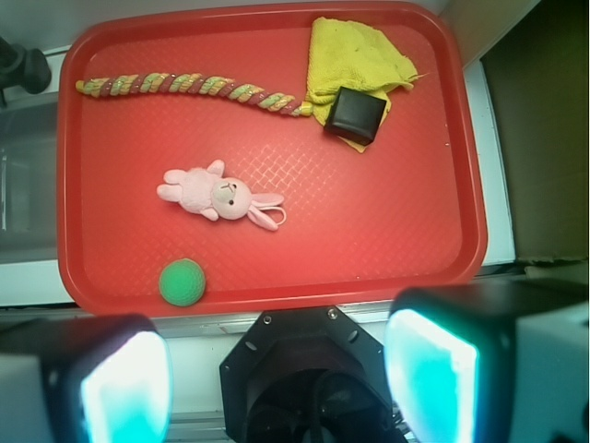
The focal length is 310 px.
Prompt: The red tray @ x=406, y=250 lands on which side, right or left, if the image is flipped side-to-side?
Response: left

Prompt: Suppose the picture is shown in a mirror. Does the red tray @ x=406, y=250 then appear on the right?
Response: no

